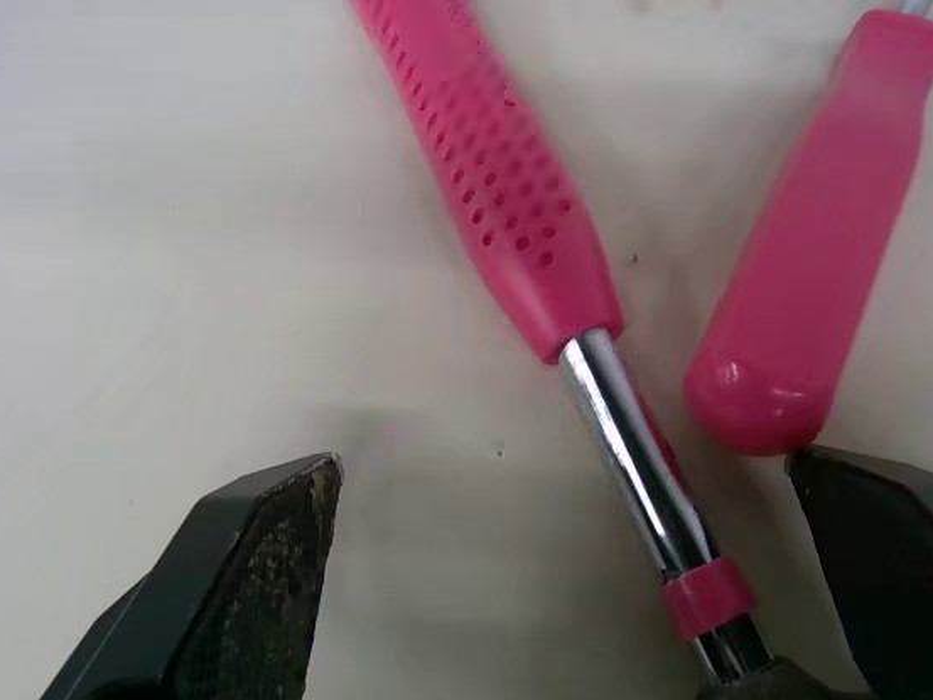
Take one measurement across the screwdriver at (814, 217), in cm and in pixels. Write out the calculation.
Actual size ≈ 1.9 cm
Edge pixels: (768, 198), (885, 248)
Size in pixels = √((885 − 768)² + (248 − 198)²) = 127 px
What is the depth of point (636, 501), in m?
0.094
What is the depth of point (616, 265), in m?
0.115
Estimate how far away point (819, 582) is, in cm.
9.8
